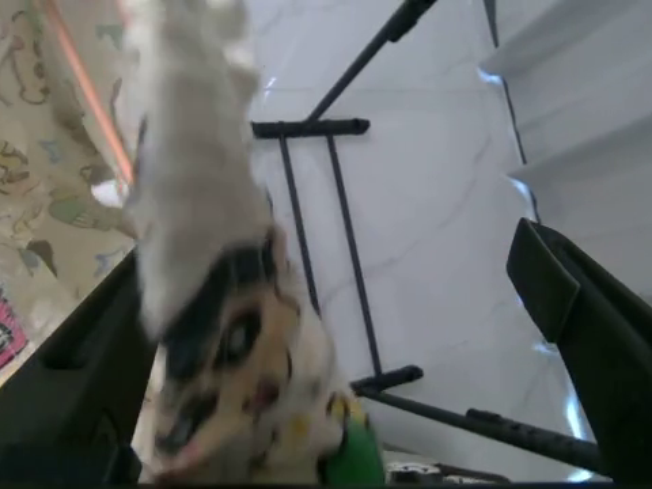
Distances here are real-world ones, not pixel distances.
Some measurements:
Measured point to point, pixel <375, 150> and pixel <563, 44> are 0.65 m apart.
The straight-line distance between pixel <425, 243> and pixel <568, 117> is 0.59 m.
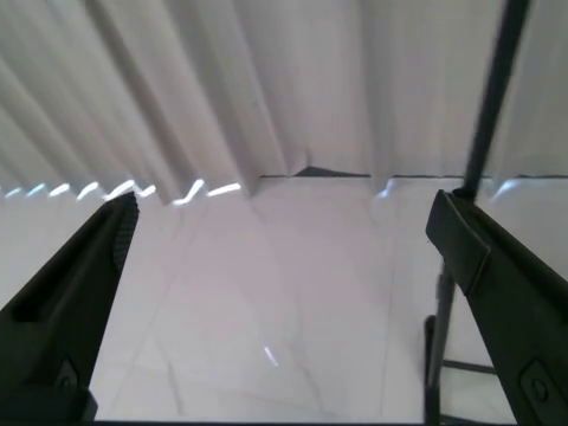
Measured point to point, pixel <308, 227> and pixel <227, 202> are 0.38 m apart.
The straight-line distance between pixel <370, 375> and pixel <400, 116> is 0.84 m.
